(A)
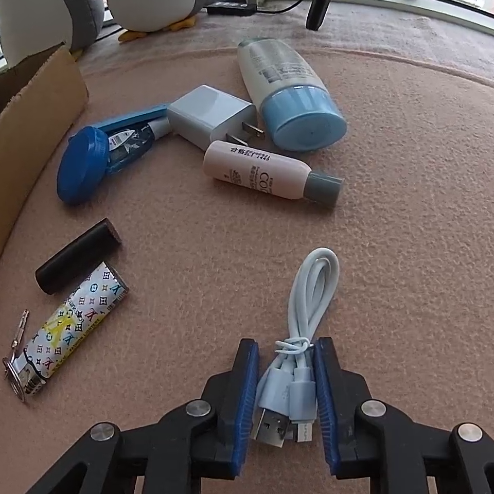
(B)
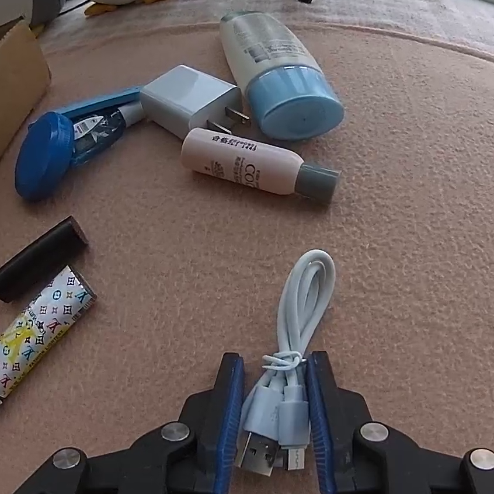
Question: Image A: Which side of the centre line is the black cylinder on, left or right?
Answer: left

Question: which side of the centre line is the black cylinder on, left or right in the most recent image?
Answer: left

